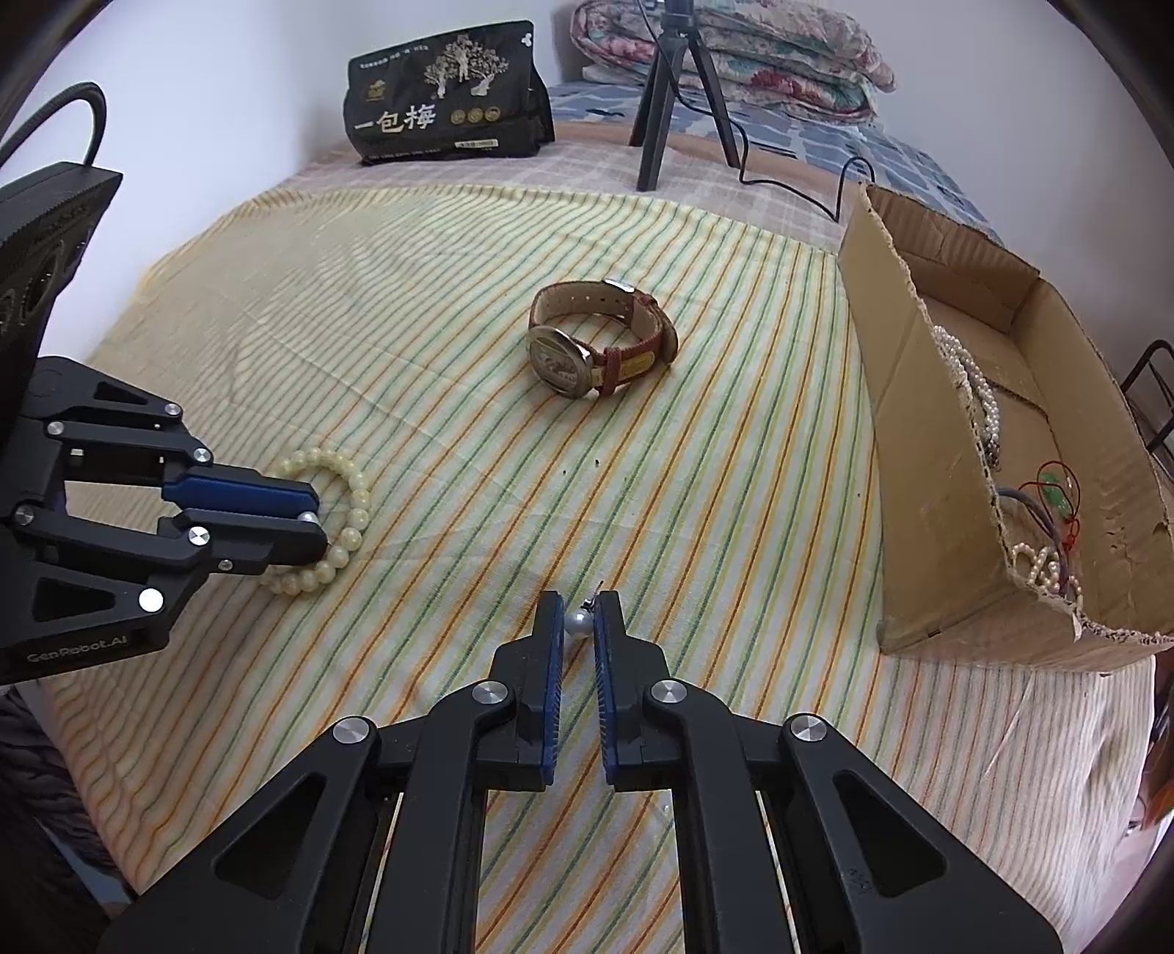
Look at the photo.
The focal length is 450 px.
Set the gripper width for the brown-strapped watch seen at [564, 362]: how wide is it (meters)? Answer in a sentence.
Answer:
To grasp the brown-strapped watch seen at [564, 362], the gripper must open about 0.058 meters.
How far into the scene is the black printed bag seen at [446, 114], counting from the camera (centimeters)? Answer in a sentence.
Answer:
The camera sees the black printed bag seen at [446, 114] at a depth of 32.3 centimeters.
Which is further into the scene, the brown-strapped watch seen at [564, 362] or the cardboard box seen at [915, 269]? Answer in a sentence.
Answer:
When the brown-strapped watch seen at [564, 362] and the cardboard box seen at [915, 269] are compared by camera distance, the farther is the cardboard box.
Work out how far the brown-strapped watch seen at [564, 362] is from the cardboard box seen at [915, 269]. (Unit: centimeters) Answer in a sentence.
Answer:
The distance from the brown-strapped watch seen at [564, 362] to the cardboard box seen at [915, 269] is 25.0 centimeters.
